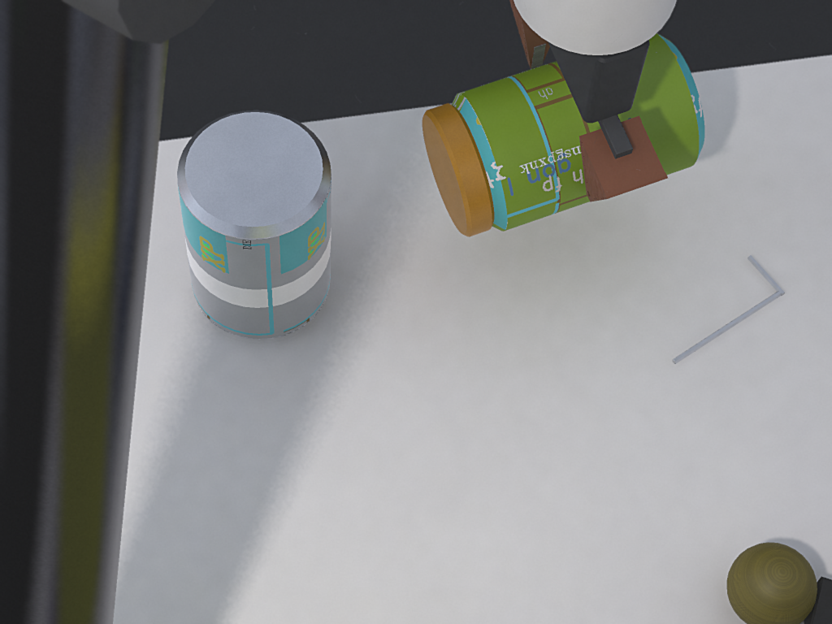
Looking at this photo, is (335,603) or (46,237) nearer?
(46,237)

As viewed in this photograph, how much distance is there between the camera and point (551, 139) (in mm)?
821

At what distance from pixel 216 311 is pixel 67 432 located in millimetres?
434

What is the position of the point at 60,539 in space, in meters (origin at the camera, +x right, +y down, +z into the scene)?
(-0.099, 0.063, 0.463)

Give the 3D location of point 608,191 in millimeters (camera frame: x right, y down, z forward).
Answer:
(88, -55, 759)

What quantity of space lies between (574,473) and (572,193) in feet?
0.467

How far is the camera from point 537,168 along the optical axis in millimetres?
823

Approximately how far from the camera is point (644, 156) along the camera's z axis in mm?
766

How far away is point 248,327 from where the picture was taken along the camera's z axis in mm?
861

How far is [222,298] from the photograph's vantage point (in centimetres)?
84.2

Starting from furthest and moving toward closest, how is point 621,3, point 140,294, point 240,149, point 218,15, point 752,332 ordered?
point 218,15
point 752,332
point 240,149
point 621,3
point 140,294

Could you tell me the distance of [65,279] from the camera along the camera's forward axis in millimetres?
382

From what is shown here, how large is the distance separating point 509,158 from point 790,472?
0.219 m

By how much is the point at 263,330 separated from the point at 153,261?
7.9 centimetres

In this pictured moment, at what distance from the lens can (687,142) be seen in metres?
0.840

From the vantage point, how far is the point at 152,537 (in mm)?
821

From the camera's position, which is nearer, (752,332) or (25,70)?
(25,70)

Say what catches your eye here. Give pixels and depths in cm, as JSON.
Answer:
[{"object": "jar", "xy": [534, 143], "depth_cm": 82.0}, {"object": "ball", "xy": [771, 585], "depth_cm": 78.1}]
